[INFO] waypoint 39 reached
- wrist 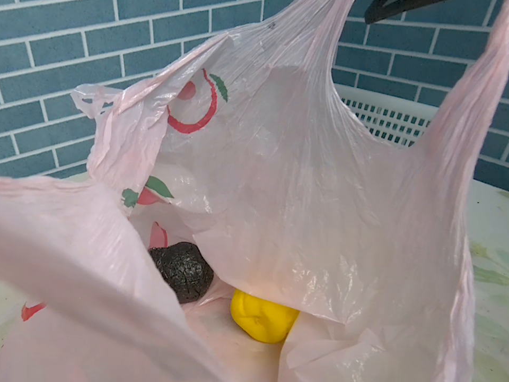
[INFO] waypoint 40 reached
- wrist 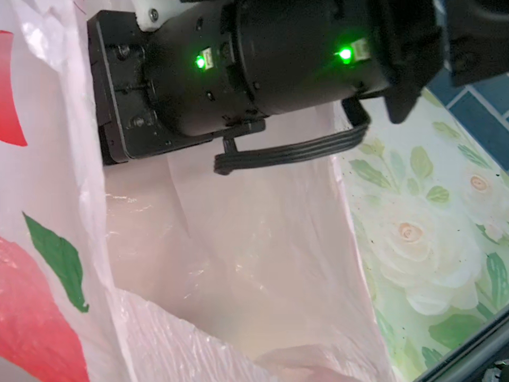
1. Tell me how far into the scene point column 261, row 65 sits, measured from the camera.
Depth: 147 mm.
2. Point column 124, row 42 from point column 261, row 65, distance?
Looks like 68 mm.
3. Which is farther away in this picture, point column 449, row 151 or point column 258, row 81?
That would be point column 449, row 151.
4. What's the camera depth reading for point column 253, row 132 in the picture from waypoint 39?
280 mm or so.
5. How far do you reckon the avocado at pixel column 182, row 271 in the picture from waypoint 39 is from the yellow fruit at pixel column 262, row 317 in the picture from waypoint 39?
Around 85 mm.
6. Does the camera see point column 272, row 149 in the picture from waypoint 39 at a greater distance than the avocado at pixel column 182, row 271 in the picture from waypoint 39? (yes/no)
No.
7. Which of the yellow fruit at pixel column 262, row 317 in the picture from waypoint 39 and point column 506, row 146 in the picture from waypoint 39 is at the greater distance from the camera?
Point column 506, row 146 in the picture from waypoint 39 is further away.
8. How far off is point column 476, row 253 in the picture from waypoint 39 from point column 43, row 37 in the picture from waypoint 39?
About 669 mm.
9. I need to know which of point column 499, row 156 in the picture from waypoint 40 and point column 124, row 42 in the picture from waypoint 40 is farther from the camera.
The farther one is point column 499, row 156 in the picture from waypoint 40.
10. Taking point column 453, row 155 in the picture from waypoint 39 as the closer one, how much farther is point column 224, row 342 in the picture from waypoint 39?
129 mm farther.
